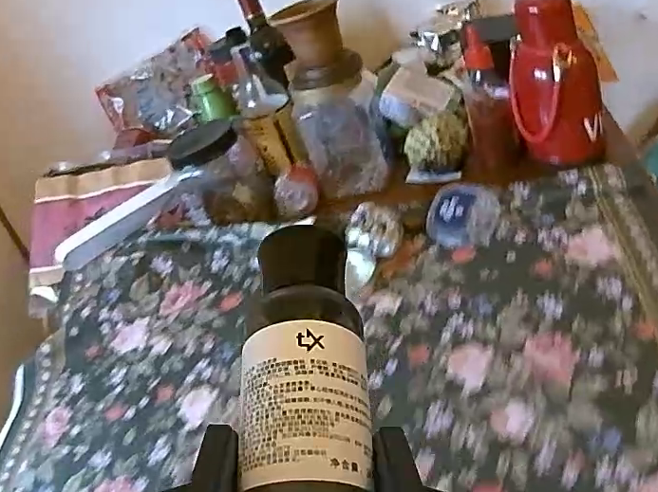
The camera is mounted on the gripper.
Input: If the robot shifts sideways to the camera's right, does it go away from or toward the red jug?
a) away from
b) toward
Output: b
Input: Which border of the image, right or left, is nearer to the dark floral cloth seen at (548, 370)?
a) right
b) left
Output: a
